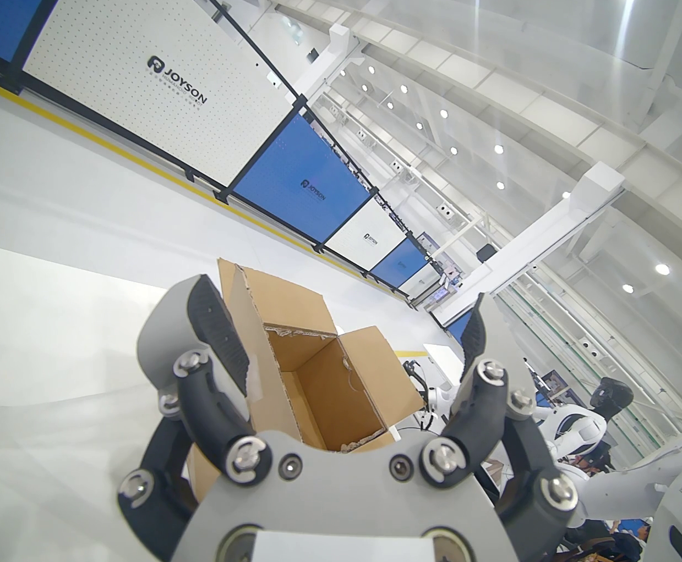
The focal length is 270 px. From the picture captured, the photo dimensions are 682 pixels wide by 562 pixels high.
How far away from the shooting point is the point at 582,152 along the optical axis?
405.3 centimetres

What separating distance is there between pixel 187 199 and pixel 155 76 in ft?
2.661

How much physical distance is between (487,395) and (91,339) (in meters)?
0.528

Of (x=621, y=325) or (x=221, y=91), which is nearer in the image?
(x=221, y=91)

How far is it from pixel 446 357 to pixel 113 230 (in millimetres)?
2275

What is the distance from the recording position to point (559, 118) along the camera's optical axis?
167.46 inches

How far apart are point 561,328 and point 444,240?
3.728m

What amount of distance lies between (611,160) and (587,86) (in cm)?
127.8

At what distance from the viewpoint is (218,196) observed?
2.439 metres

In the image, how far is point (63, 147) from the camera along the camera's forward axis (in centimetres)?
139.3

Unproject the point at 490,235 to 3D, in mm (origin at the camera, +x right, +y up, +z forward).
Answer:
(3809, 1176, 6587)

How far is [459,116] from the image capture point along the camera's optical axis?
5753 millimetres

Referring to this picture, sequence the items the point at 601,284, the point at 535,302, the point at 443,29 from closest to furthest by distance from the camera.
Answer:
the point at 443,29
the point at 601,284
the point at 535,302

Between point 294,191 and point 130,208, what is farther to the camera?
point 294,191

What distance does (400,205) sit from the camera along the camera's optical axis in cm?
681.0

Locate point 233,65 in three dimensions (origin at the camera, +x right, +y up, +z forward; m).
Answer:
(-0.767, 1.523, 1.800)

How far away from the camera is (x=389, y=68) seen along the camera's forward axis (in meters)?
6.165

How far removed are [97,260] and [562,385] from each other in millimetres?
8215

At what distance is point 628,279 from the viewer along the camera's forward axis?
4.929 m

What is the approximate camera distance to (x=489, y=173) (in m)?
6.247

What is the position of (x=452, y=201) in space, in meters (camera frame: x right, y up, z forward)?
(2.935, 2.092, 6.819)

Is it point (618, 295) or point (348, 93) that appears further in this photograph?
point (348, 93)

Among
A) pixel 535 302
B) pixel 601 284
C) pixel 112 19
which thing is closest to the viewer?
pixel 112 19
